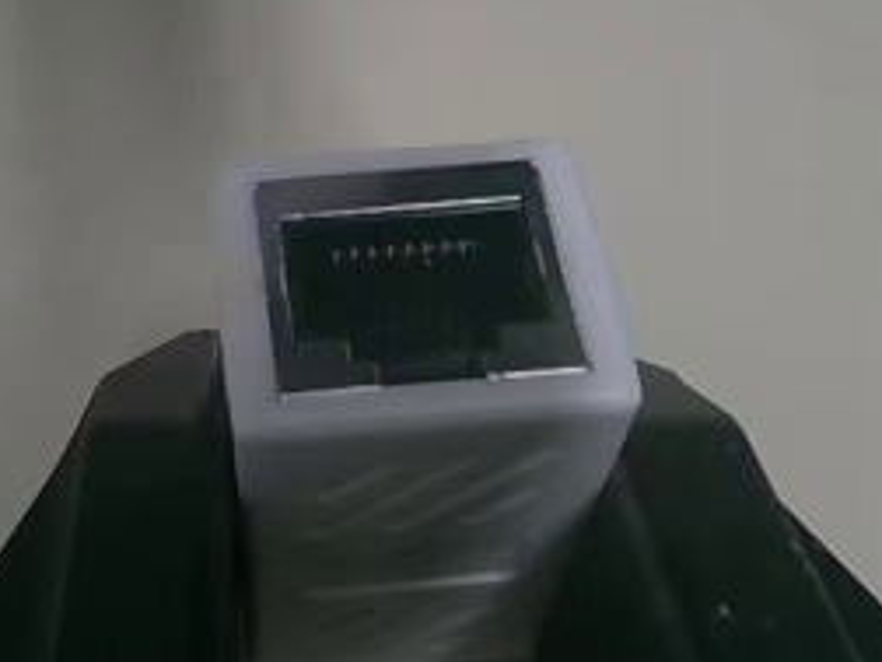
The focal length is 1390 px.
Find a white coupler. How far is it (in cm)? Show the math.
Position in the image: (421, 331)
Endpoints: (234, 425), (634, 388)
Span in the image = √((634 - 234)² + (425 - 388)²) = 402 px
Physical span ≈ 2.1 cm
Depth = focal length × physical span / span in the image = 1390 × 2.1 / 402 = 7.3 cm
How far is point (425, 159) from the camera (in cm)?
8.0
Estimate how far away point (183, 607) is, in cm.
6.7
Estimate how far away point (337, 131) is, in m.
0.121
